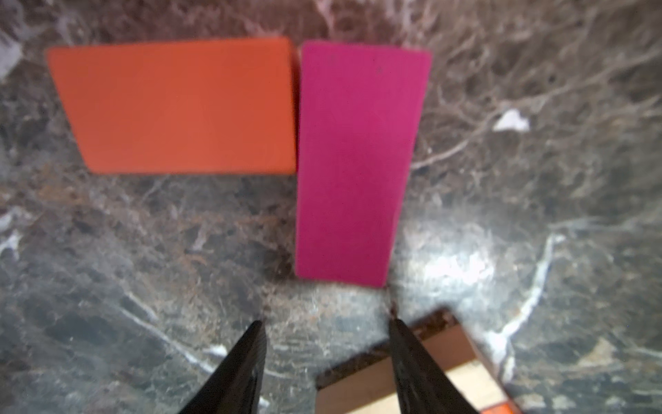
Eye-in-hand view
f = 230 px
pixel (294,35) depth (from camera) (cm)	6.3
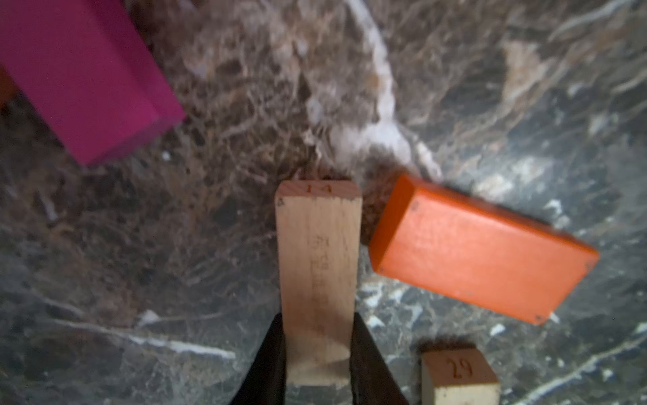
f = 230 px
pixel (133,341) depth (from camera) (cm)	10.6
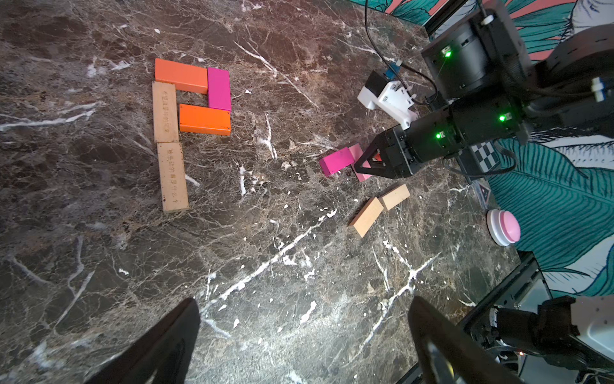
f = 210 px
pixel (305,34) depth (from camera) (cm)	42.8
